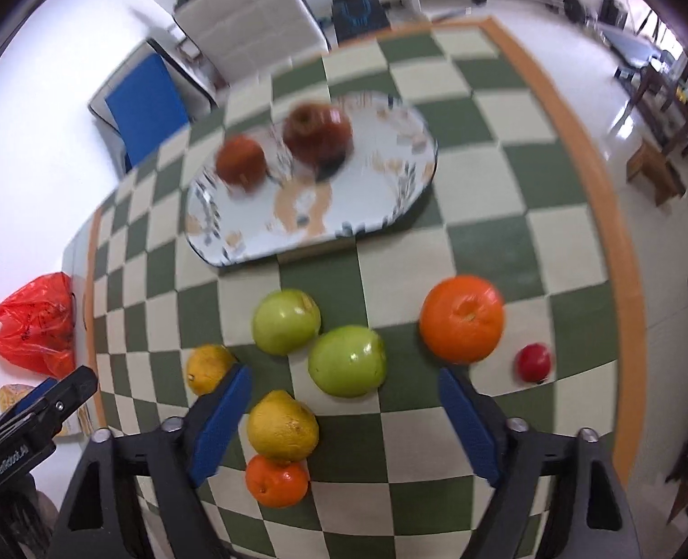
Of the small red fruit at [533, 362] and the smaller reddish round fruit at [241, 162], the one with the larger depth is the smaller reddish round fruit.
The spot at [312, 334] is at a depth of 22 cm.
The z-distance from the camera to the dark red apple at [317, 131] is 21 cm.
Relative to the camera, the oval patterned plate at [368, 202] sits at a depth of 24 cm.
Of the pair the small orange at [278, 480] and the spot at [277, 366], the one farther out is the spot at [277, 366].
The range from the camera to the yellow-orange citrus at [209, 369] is 22 cm.
